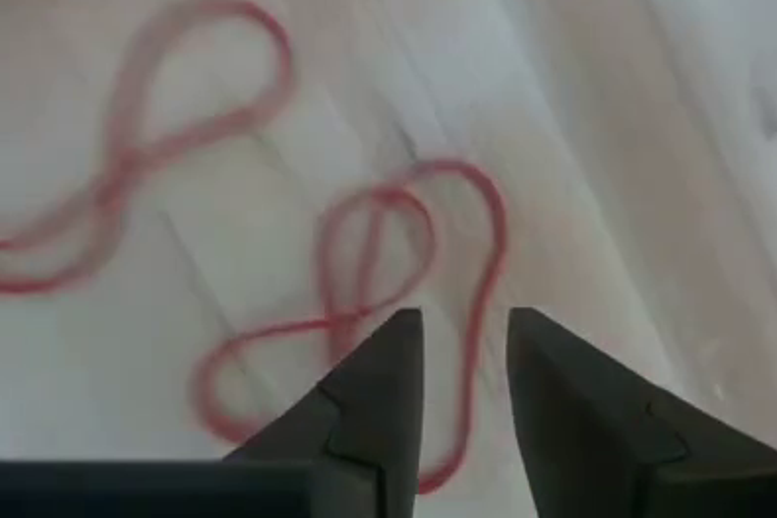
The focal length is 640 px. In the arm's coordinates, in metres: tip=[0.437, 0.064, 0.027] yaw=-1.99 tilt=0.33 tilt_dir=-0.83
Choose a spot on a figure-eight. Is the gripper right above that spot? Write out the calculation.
Figure-eight: at (362, 308)
Where the gripper would land: (432, 292)
Error right in the picture ≈ -0.016 m
Error up in the picture ≈ -0.003 m
Picture right, in the arm's axes = (cos(yaw), sin(yaw)) = (cos(-1.99), sin(-1.99)) = (-0.407, -0.913)
Picture up, in the arm's axes = (-sin(yaw), cos(yaw)) = (0.913, -0.407)
Move = error right * picture right + error up * picture up = -0.016 * (-0.407, -0.913) + (-0.003) * (0.913, -0.407) = (0.004, 0.016) m
New position = tip + move = (0.437, 0.064) + (0.004, 0.016) = (0.441, 0.080) m
Length of the move = sqrt(0.004^2 + 0.016^2) = 0.016 m
Lined up (within 0.02 m)? 0.016 < 0.02, so yes
